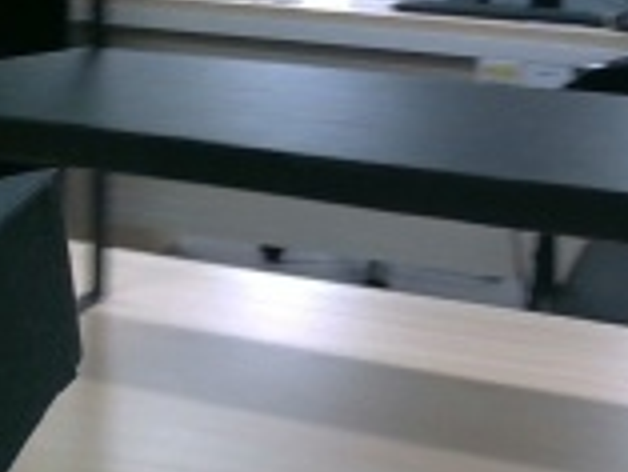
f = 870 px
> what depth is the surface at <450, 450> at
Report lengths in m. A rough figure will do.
0.39 m
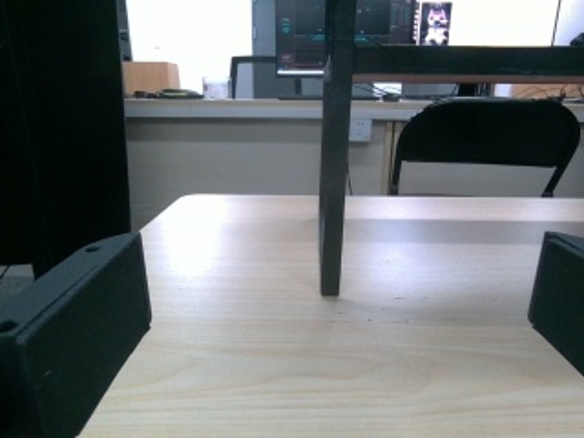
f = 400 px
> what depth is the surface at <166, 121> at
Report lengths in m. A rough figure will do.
1.49 m
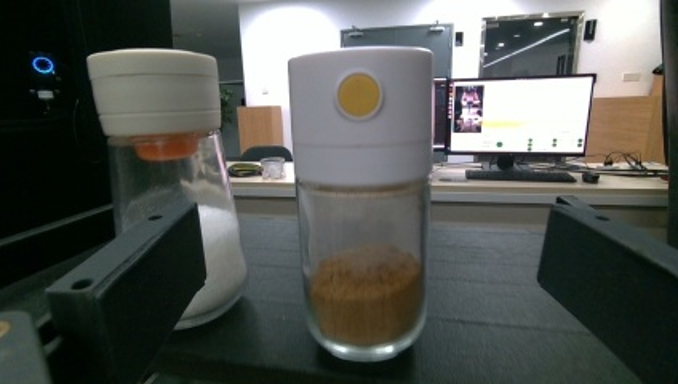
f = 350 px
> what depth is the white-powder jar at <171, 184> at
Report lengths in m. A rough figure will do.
0.17 m
